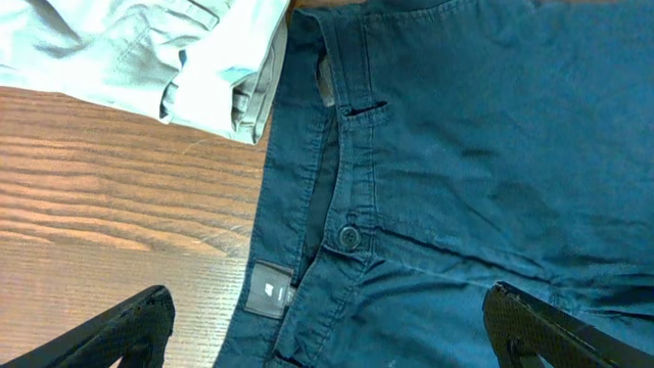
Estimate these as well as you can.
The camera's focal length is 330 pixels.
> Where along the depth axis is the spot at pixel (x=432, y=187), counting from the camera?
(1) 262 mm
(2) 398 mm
1
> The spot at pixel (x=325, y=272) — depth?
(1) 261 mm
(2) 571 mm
1
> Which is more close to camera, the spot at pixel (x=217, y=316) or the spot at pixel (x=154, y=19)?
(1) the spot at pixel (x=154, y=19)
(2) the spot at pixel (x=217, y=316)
1
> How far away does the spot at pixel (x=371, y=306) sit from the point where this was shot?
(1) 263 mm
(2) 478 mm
1
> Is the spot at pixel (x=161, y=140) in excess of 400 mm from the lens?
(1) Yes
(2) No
2
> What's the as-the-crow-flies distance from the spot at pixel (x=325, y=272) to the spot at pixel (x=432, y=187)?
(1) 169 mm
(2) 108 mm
2
